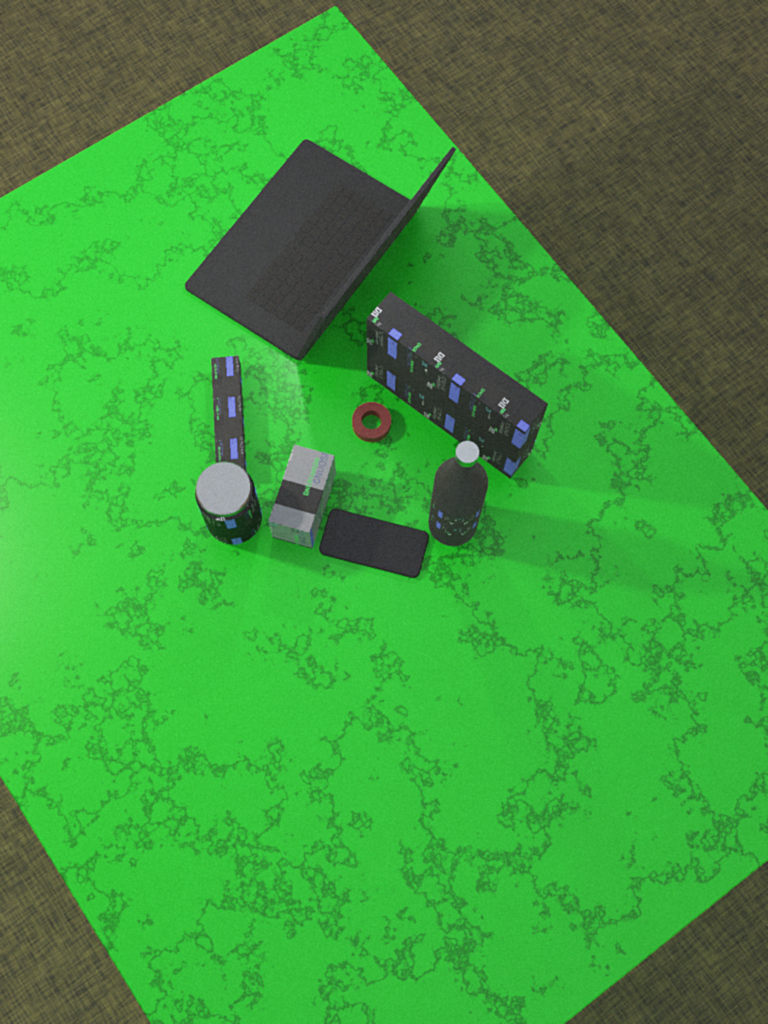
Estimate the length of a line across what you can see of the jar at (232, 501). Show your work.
Physical span ≈ 8.4 cm
Endpoints: (201, 514), (255, 492)
Span in pixels = √((255 - 201)² + (514 - 492)²) = 58 px
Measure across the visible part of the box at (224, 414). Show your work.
Physical span ≈ 4.6 cm
Endpoints: (213, 415), (243, 413)
Span in pixels = √((243 - 213)² + (415 - 413)²) = 30 px
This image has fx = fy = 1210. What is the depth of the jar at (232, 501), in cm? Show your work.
Distance from the camera = focal length · physical span / span in pixels = 1210 · 8.4 / 58 = 175.2 cm
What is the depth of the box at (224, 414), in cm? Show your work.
Distance from the camera = focal length · physical span / span in pixels = 1210 · 4.6 / 30 = 185.5 cm
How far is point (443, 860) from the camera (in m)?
1.71
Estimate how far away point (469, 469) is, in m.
1.60
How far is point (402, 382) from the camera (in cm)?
186.4
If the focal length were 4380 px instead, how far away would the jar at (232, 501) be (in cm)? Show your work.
Distance from the camera = focal length · physical span / span in pixels = 4380 · 8.4 / 58 = 634.3 cm
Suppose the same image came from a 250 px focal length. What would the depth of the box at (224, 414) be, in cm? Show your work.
Distance from the camera = focal length · physical span / span in pixels = 250 · 4.6 / 30 = 38.3 cm
